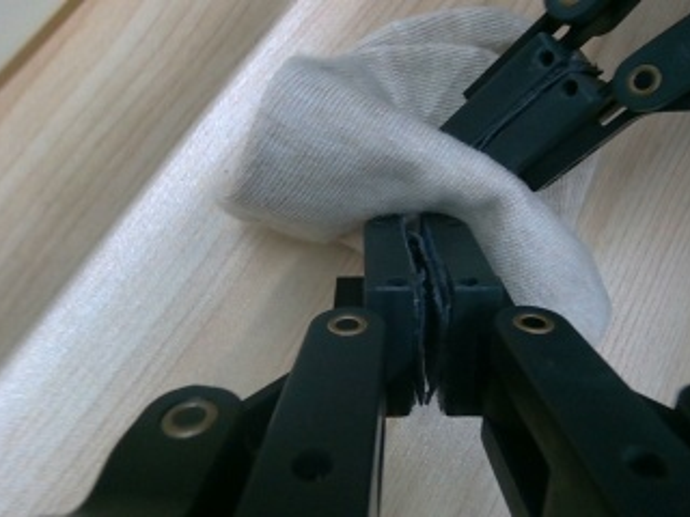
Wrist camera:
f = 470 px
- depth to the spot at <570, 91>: 8.4cm
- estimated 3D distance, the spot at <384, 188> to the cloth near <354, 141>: 1.0cm
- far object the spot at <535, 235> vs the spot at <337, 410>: The spot at <535, 235>
